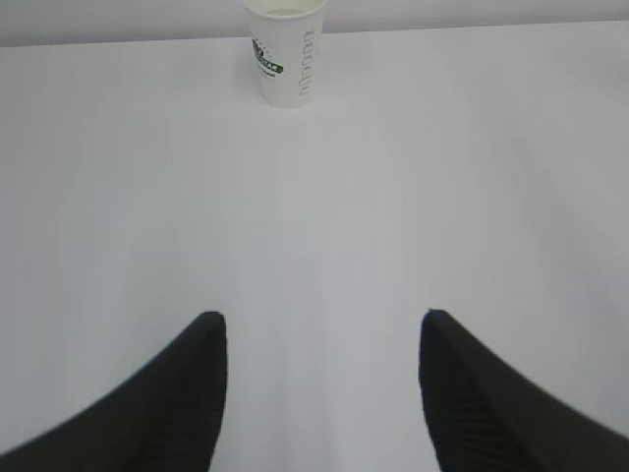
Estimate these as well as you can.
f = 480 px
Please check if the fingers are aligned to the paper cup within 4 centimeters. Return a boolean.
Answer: False
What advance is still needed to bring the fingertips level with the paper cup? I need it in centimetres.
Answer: Close to 38.5 centimeters.
